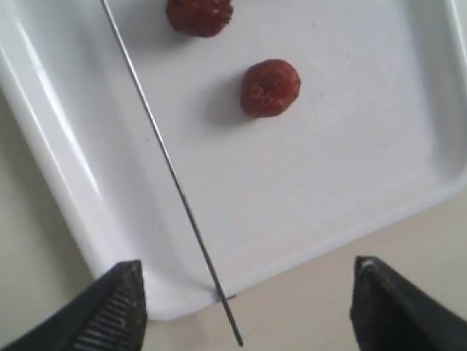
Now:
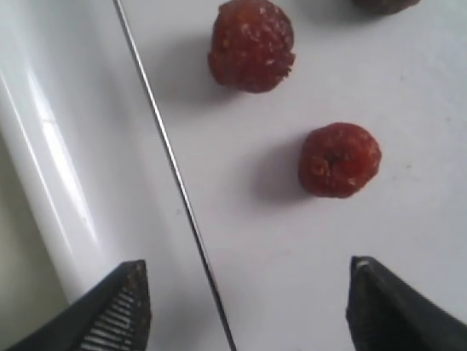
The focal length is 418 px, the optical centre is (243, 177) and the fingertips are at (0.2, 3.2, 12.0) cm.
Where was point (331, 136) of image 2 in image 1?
[264, 68]
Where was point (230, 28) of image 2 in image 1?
out of view
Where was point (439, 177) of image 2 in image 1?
[344, 99]
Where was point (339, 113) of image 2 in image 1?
[269, 52]
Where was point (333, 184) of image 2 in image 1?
[267, 103]
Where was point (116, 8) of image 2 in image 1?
out of view
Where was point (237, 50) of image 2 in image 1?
[190, 2]
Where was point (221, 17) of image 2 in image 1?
out of view
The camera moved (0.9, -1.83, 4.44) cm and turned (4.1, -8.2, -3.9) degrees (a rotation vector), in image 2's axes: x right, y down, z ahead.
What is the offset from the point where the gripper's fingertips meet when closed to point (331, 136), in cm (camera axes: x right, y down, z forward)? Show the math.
In image 1: (264, 68)
Lens distortion: small
Without the rotation = (264, 68) rotated by (-4.1, 8.2, 3.9) degrees = (330, 101)
Parallax in y = 101 - 136 = -35 px
Pixels from centre = 101 - 177 = -76 px
Depth = (focal length * move down - pixels from centre * move ahead) / parallax = (418 * (-1.83) - (-76) * 4.44) / (-35) = (-764.94 - (-337.44)) / (-35) = -427.5 / (-35) = 12.2 cm
Right of the camera = (x - centre x) * depth / focal length = (331 - 243) * 12.2 / 418 = 2.6 cm
Down from the camera = (y - centre y) * depth / focal length = (136 - 177) * 12.2 / 418 = -1.2 cm
Offset = (right, down, depth) - fingertips = (2.6, -1.2, 12.2) - (0.2, 3.2, 12.0) = (2.4, -4.4, 0.2) cm
Between the fingers? no
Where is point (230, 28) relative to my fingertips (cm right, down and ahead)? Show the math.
In image 1: out of view, so can't triangulate
Depth by eye ~ 11.7 cm
Right of the camera = (x - centre x) * depth / focal length = (230 - 243) * 11.7 / 418 = -0.4 cm
Down from the camera = (y - centre y) * depth / focal length = (28 - 177) * 11.7 / 418 = -4.2 cm
Offset = (right, down, depth) - fingertips = (-0.4, -4.2, 11.7) - (0.2, 3.2, 12.0) = (-0.6, -7.4, -0.3) cm
Between the fingers? no
